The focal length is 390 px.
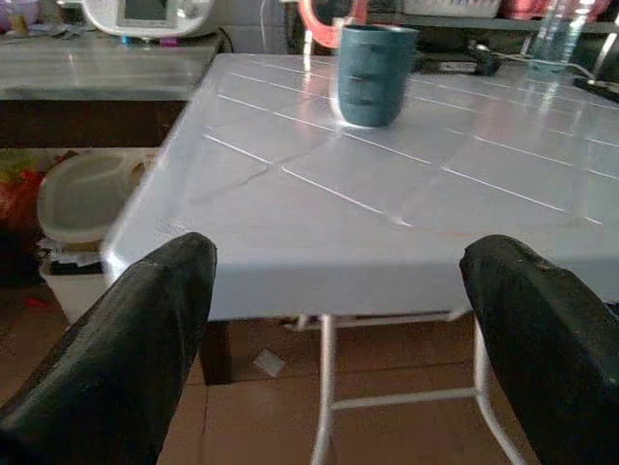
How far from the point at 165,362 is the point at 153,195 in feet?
0.687

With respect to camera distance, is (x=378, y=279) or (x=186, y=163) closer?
(x=378, y=279)

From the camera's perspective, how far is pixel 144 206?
0.810 feet

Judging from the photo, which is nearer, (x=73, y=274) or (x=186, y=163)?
(x=186, y=163)

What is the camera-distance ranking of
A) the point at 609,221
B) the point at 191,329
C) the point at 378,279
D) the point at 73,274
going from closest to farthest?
1. the point at 191,329
2. the point at 378,279
3. the point at 609,221
4. the point at 73,274

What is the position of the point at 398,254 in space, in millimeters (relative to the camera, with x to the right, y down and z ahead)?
(51, 15, 219)

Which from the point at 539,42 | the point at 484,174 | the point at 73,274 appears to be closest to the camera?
the point at 484,174

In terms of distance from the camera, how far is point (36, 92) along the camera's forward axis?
532mm

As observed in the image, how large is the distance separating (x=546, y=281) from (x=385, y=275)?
0.492 feet

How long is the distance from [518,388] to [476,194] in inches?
9.21

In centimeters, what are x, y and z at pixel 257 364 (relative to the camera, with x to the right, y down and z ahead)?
(-13.1, 35.1, 100.4)

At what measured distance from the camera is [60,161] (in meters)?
1.203

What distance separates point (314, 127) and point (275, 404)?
73.1 cm

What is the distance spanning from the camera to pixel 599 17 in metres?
0.899

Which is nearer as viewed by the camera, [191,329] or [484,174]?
[191,329]

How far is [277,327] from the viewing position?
1108 mm

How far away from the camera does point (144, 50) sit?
0.789 meters

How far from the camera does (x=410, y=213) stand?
0.257 meters

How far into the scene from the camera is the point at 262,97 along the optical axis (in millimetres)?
510

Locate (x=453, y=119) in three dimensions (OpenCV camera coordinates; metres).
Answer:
(0.172, -0.129, 0.464)

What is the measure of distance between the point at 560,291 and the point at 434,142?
33.7 cm

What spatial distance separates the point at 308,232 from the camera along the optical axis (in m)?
0.231

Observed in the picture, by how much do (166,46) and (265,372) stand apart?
0.790m
